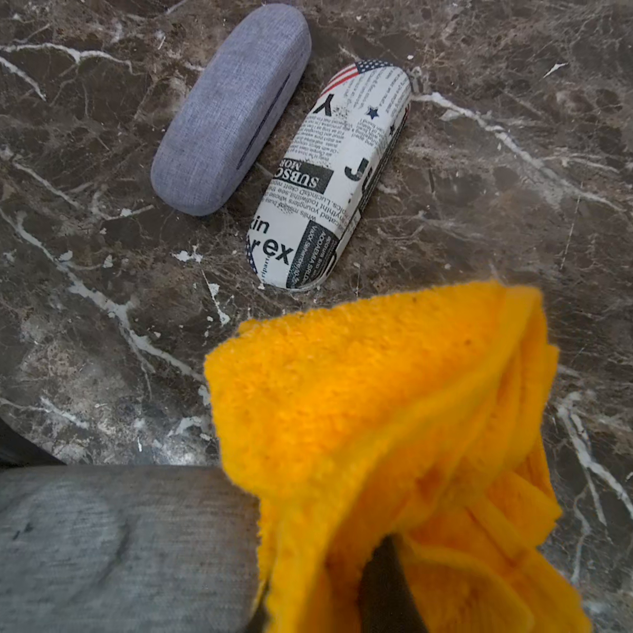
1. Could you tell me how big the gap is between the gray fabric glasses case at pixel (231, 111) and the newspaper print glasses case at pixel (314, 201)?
approx. 28 mm
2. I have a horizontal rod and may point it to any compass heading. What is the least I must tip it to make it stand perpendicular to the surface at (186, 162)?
approx. 83 deg
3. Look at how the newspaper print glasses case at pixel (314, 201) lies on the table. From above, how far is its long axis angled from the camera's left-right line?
approx. 62 deg
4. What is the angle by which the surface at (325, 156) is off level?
approx. 13 deg
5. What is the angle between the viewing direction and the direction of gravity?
approx. 15 deg
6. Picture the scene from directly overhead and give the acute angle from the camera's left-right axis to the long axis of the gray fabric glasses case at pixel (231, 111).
approx. 59 deg
